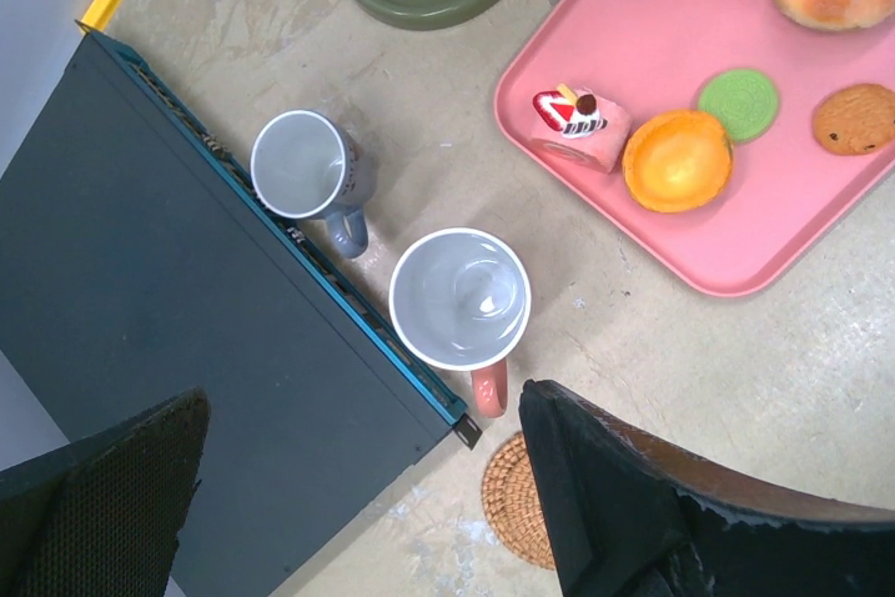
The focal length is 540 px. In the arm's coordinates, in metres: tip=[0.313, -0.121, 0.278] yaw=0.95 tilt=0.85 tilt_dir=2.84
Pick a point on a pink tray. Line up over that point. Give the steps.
Pink tray: at (637, 48)
Where the gripper would land: (486, 337)
Offset right in the picture ≈ 0.085 m
Offset up in the picture ≈ 0.190 m
Picture right, in the arm's axes = (cos(yaw), sin(yaw)) = (cos(0.95), sin(0.95)) = (0.582, 0.813)
Picture up, in the arm's axes = (-sin(yaw), cos(yaw)) = (-0.813, 0.582)
Move = offset right × picture right + offset up × picture up = 0.085 × (0.582, 0.813) + 0.190 × (-0.813, 0.582) = (-0.105, 0.180) m
New position = tip + move = (0.313, -0.121) + (-0.105, 0.180) = (0.208, 0.059) m
Distance to move = √((-0.105)² + 0.180²) = 0.208 m
Lined up before moving (within 0.02 m)? 0.208 ≥ 0.02, so no
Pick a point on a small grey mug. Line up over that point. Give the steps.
Small grey mug: at (310, 171)
Where the gripper would land: (486, 337)
Offset right in the picture ≈ -0.120 m
Offset up in the picture ≈ 0.104 m
Picture right, in the arm's axes = (cos(yaw), sin(yaw)) = (cos(0.95), sin(0.95)) = (0.582, 0.813)
Picture up, in the arm's axes = (-sin(yaw), cos(yaw)) = (-0.813, 0.582)
Move = offset right × picture right + offset up × picture up = -0.120 × (0.582, 0.813) + 0.104 × (-0.813, 0.582) = (-0.154, -0.037) m
New position = tip + move = (0.313, -0.121) + (-0.154, -0.037) = (0.159, -0.158) m
Distance to move = √((-0.154)² + (-0.037)²) = 0.158 m
Lined up before moving (within 0.02 m)? 0.158 ≥ 0.02, so no
